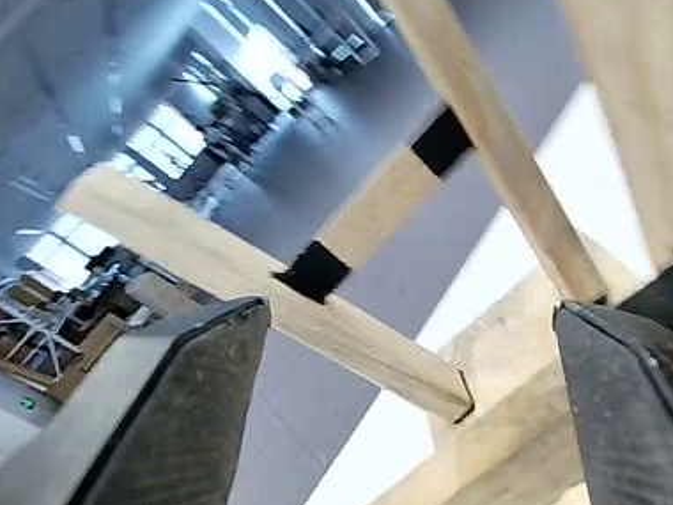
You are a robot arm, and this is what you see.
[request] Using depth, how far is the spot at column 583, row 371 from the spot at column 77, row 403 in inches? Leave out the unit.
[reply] 2.6
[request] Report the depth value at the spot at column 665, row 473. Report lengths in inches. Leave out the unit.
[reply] 2.1
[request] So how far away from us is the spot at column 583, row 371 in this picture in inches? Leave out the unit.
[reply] 3.0
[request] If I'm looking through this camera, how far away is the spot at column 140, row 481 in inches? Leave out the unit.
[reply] 2.5
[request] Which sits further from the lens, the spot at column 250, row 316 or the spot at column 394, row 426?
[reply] spot at column 394, row 426
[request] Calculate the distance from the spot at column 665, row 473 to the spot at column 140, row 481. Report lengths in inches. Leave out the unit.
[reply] 2.3
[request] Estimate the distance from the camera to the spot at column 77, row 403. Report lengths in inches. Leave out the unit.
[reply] 2.6
